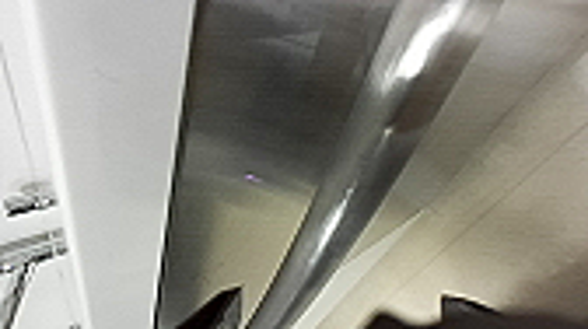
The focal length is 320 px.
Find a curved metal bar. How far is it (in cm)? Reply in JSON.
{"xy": [435, 26], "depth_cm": 11.5}
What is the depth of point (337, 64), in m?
0.145
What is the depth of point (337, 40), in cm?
13.5
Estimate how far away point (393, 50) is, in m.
0.125
